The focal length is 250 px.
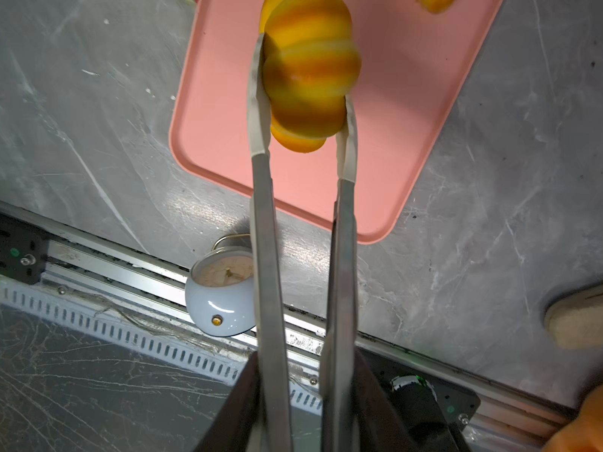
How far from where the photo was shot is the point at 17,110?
0.28m

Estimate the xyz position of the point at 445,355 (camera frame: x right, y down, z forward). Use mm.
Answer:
(198, 166, 352)

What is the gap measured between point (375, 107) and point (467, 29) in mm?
110

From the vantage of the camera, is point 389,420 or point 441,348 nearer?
point 389,420

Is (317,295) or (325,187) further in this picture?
(317,295)

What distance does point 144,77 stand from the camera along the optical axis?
0.27 m

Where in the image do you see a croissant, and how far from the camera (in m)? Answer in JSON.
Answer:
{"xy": [307, 78], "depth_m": 0.108}

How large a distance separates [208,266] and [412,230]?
9.30 inches

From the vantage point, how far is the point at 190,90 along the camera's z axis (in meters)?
0.27

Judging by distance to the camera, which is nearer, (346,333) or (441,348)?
(346,333)

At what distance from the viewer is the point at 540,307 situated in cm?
32.9

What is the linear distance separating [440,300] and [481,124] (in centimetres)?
20.3

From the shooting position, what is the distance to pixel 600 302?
0.956 ft

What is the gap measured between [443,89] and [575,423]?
1.531 feet

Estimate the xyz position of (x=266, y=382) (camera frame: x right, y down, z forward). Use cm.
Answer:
(-1.0, 4.1, 7.2)

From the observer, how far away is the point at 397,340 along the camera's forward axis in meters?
0.35

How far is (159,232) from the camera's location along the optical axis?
0.32m

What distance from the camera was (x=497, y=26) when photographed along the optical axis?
248mm
